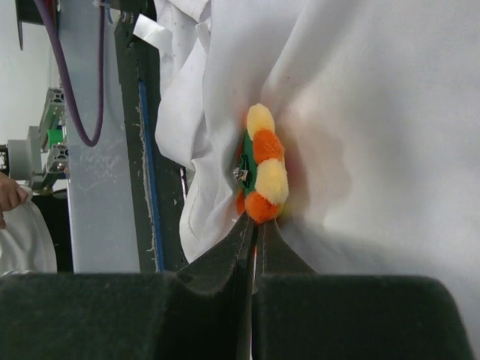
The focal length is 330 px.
1. Can you say whether moving the gripper left would take it toward the garment at column 435, row 150?
Nope
2. If the brooch at column 265, row 176 were picked up and set down at the garment at column 435, row 150, which way would it have moved across the image: left or right?
Right
